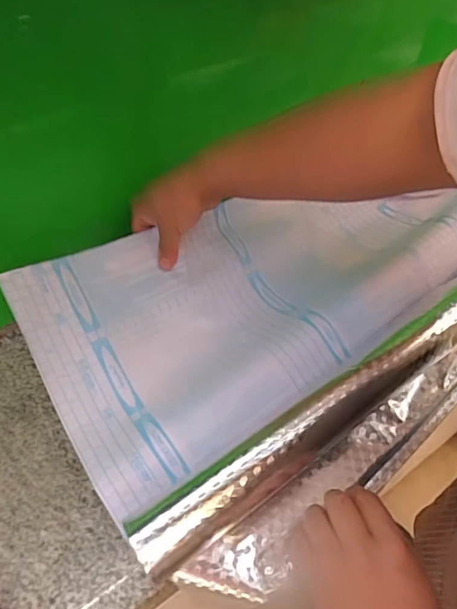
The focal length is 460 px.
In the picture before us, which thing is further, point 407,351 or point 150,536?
point 407,351

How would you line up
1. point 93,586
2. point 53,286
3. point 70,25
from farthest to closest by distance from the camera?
point 70,25 → point 53,286 → point 93,586

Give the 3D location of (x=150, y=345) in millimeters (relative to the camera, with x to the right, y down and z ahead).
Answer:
(-79, 42, 467)

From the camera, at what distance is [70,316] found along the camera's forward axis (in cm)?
44.2

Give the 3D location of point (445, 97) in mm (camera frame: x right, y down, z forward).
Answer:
(136, -130, 293)

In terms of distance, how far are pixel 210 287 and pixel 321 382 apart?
0.162m

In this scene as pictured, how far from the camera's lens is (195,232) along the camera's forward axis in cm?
53.5

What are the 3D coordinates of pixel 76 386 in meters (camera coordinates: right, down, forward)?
(-0.140, 0.076, 0.424)

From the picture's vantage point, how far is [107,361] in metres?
0.442

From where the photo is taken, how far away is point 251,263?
54.5cm

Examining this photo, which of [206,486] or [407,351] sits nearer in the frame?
[206,486]

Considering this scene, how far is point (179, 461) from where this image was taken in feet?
1.271

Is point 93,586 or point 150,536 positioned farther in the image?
point 93,586

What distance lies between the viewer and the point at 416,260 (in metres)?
0.522

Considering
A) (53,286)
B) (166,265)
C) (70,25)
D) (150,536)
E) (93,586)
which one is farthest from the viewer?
(70,25)

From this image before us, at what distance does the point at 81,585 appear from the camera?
14.72 inches

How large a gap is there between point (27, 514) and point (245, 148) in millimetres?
374

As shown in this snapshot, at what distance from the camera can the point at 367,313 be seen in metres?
0.481

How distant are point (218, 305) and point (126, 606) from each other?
0.287 m

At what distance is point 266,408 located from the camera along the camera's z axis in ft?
1.397

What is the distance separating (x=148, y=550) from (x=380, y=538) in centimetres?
16.2

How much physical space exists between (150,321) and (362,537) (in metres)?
0.278

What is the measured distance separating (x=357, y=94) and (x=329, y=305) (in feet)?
0.686
